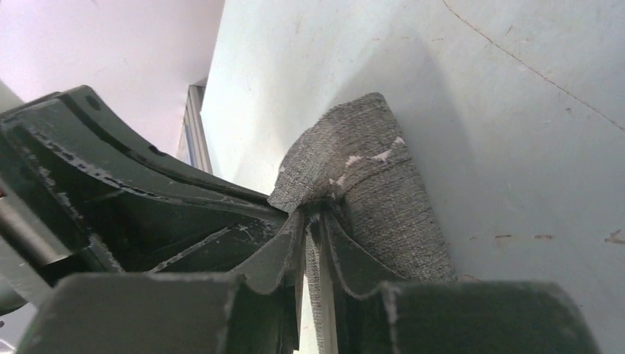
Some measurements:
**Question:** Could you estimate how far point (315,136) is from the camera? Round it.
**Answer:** 13 centimeters

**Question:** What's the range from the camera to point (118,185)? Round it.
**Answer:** 12 centimeters

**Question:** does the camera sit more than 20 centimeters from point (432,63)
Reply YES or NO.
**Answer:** NO

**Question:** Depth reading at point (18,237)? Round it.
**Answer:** 11 centimeters

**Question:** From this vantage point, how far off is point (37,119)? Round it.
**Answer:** 11 centimeters

